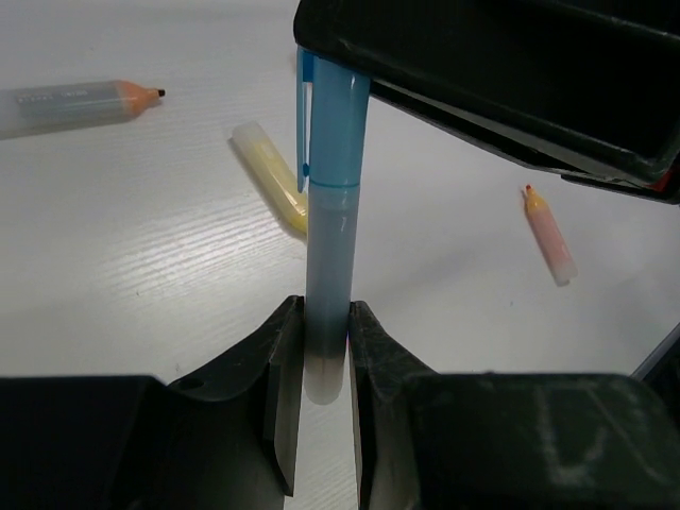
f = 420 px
<question>Please identify which of point (657,221) and point (118,317) is nearest the camera.</question>
<answer>point (118,317)</answer>
<question>Order point (226,264) and point (389,44) by distance to the camera: which is closest?</question>
<answer>point (389,44)</answer>
<question>How far is point (427,304) from me, looking through this camera? Report lengths in cm. Digits only.</question>
<answer>32.7</answer>
